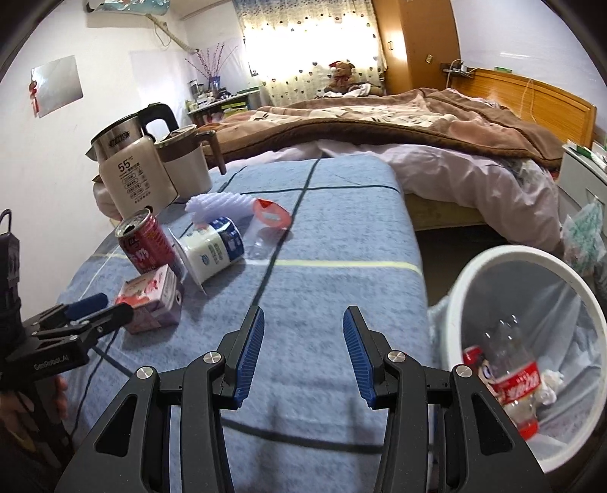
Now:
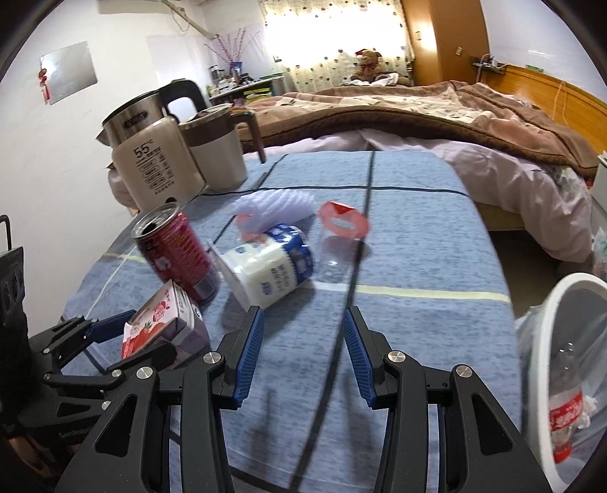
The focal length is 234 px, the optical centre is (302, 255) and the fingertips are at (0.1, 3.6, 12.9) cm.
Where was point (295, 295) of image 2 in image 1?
[230, 270]
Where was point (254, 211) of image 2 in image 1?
[199, 207]
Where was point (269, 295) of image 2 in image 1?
[208, 266]
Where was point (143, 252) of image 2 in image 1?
[125, 248]
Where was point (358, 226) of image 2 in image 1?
[281, 217]
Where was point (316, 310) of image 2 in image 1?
[244, 279]
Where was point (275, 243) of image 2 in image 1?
[213, 229]
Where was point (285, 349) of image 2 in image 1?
[219, 306]
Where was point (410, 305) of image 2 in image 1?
[315, 272]
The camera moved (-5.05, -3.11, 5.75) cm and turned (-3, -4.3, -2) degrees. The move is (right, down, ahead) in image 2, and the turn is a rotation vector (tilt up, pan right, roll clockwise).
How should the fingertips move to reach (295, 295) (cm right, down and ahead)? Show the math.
Match in image 1: (230, 270)
Lens distortion: small
Corrected for the turn = (230, 270) rotated by (3, 4.3, 2) degrees = (249, 255)
Shift in x = 249 - 295 = -46 px
Pixels from centre = 249 - 302 = -53 px
Depth = (focal length · move right - pixels from centre · move ahead) / shift = (234 · (-5.05) - (-53) · 5.75) / (-46) = (-1181.7 - (-304.75)) / (-46) = -876.95 / (-46) = 19.1 cm
Right of the camera = (x - centre x) · depth / focal length = (295 - 302) · 19.1 / 234 = -0.6 cm
Down from the camera = (y - centre y) · depth / focal length = (295 - 255) · 19.1 / 234 = 3.3 cm
Offset = (right, down, depth) - fingertips = (-0.6, 3.3, 19.1) - (0.1, 3.6, 12.9) = (-0.7, -0.3, 6.2) cm
Would closing now pinch that exact spot? no
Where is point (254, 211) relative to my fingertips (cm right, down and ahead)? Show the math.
Match in image 1: (199, 207)
Lens distortion: too large to triangulate
Depth by eye ≈ 16.1 cm
Right of the camera = (x - centre x) · depth / focal length = (254 - 302) · 16.1 / 234 = -3.3 cm
Down from the camera = (y - centre y) · depth / focal length = (211 - 255) · 16.1 / 234 = -3.0 cm
Offset = (right, down, depth) - fingertips = (-3.3, -3.0, 16.1) - (0.1, 3.6, 12.9) = (-3.4, -6.6, 3.2) cm
Would closing now pinch that exact spot? no
